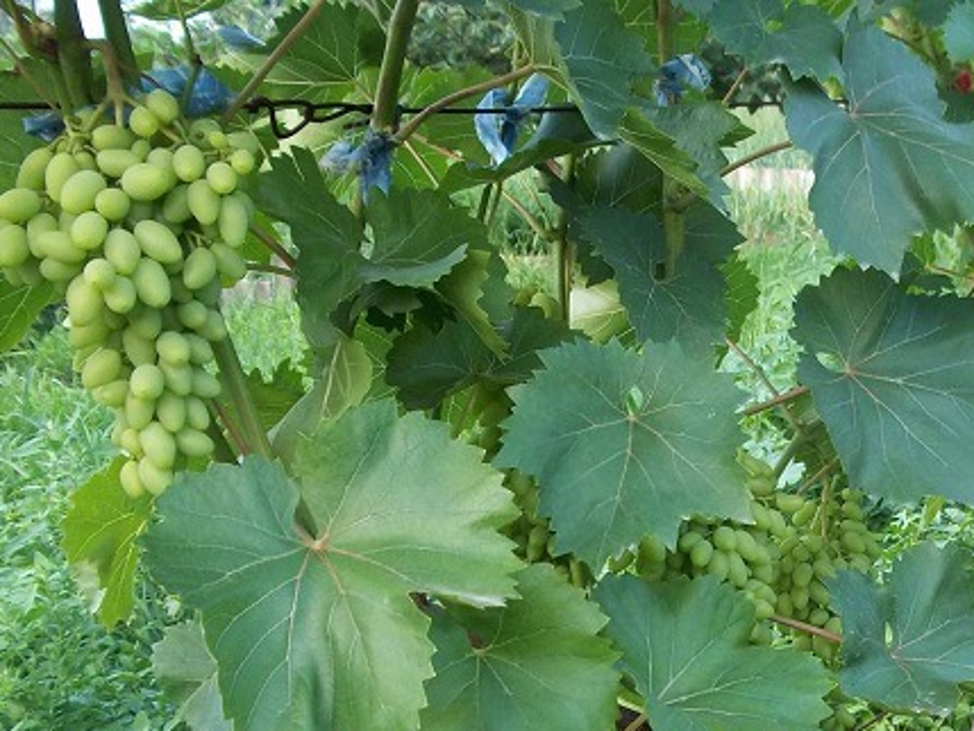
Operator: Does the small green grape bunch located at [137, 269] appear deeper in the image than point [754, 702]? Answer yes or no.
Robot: no
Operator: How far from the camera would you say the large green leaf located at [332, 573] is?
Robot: about 106.7cm
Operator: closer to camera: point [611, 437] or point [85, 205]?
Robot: point [85, 205]
